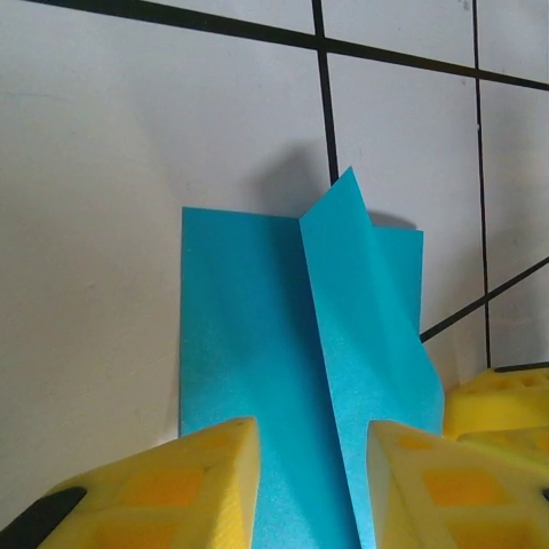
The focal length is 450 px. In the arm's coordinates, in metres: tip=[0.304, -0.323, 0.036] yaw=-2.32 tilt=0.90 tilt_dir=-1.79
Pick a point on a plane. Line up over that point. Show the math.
Plane: at (272, 343)
Going straight down, the gripper lands at: (235, 412)
Error right in the picture ~ 0.012 m
Error up in the picture ~ 0.015 m
Picture right, in the arm's axes = (cos(yaw), sin(yaw)) = (cos(-2.32), sin(-2.32)) = (-0.681, -0.732)
Picture up, in the arm's axes = (-sin(yaw), cos(yaw)) = (0.732, -0.681)
Move = error right * picture right + error up * picture up = 0.012 * (-0.681, -0.732) + 0.015 * (0.732, -0.681) = (0.003, -0.019) m
Target = tip + move = (0.304, -0.323) + (0.003, -0.019) = (0.307, -0.342) m
Distance to move = sqrt(0.003**2 + (-0.019)**2) = 0.019 m
Lined up before moving (within 0.02 m)? 0.019 < 0.02, so yes
